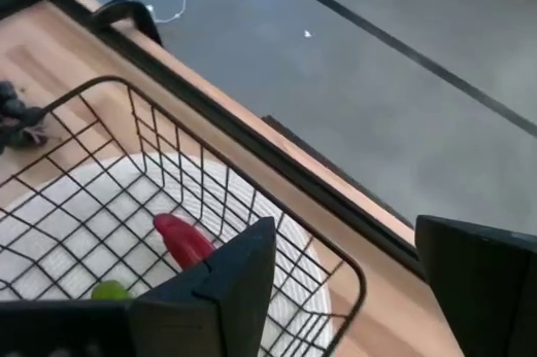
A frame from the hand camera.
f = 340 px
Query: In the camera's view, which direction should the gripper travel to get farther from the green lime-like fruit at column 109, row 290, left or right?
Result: right
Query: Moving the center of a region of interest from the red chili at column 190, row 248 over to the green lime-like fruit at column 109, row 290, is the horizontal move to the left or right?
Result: left
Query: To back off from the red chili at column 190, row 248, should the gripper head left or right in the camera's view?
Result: right
